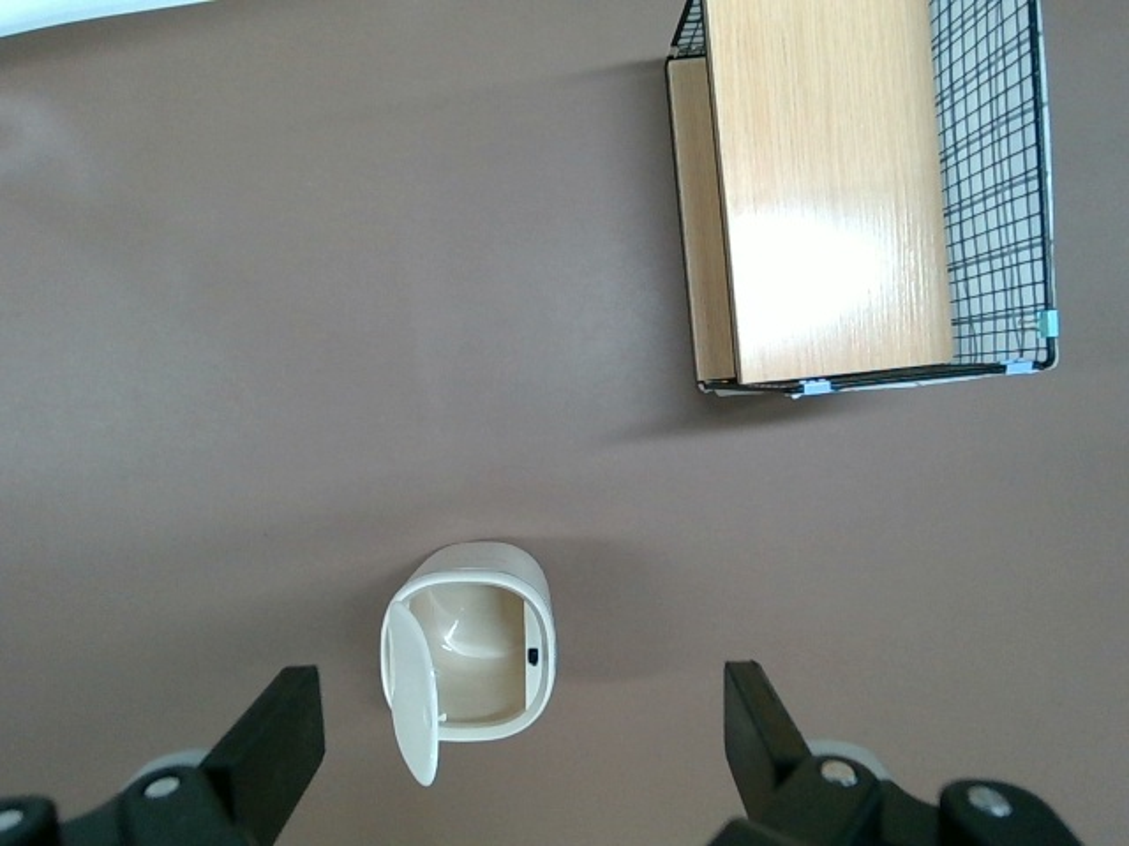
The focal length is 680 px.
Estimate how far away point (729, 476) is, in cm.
65.4
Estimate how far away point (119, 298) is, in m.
0.630
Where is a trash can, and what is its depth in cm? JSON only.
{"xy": [478, 661], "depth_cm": 62.1}
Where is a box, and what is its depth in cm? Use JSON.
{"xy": [828, 196], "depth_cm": 50.2}
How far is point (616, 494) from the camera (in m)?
0.652
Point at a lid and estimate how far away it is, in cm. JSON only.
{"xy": [408, 698], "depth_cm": 51.1}
